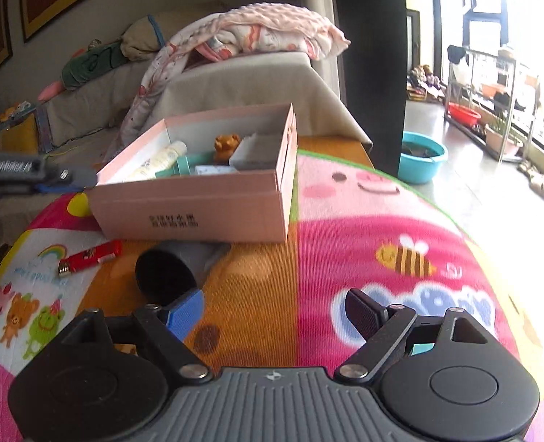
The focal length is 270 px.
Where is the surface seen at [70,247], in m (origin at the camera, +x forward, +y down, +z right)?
(0.257, 0.029, -0.241)

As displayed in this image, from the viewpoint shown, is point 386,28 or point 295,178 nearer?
point 295,178

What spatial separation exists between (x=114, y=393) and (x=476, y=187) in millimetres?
1654

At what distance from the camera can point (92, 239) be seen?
0.264 meters

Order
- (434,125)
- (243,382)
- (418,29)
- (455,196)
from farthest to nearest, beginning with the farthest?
1. (418,29)
2. (434,125)
3. (455,196)
4. (243,382)

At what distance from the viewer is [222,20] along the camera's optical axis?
1.172 feet

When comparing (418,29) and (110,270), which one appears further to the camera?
(418,29)

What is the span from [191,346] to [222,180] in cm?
12.0

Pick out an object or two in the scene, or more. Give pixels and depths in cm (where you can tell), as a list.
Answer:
- dark grey cup (168, 273): 18.0 cm
- metal rack (488, 102)
- draped pink patterned blanket (255, 37): 39.2 cm
- red packet (89, 257): 22.6 cm
- cream bottle (160, 161): 33.3 cm
- pink cardboard box (197, 208): 21.5 cm

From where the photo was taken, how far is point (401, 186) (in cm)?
28.9

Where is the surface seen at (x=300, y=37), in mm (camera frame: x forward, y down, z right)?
(419, -342, 53)

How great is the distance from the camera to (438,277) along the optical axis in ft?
0.585

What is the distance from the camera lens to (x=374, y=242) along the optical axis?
0.707 ft

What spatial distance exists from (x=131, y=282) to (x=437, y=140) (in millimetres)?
2105

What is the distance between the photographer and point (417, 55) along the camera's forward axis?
2.609 m

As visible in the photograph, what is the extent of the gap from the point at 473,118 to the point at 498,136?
0.506 meters

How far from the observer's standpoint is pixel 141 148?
0.316 m

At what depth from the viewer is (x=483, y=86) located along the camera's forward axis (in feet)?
4.663
